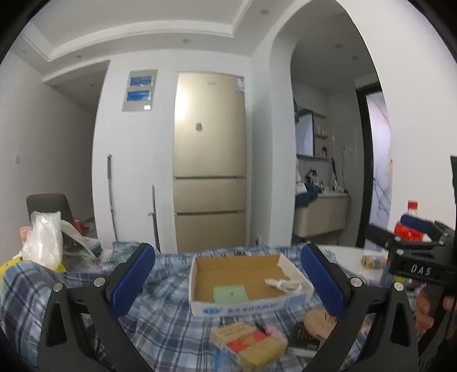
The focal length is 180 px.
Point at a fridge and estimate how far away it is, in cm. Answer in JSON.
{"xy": [210, 114], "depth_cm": 116.6}
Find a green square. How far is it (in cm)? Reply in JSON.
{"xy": [224, 293], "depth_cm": 33.1}
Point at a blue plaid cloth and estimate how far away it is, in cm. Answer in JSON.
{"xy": [157, 313], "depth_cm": 24.6}
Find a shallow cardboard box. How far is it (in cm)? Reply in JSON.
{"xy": [250, 271], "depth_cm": 42.9}
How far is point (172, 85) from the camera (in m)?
1.52
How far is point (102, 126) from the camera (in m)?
1.38
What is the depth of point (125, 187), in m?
1.52
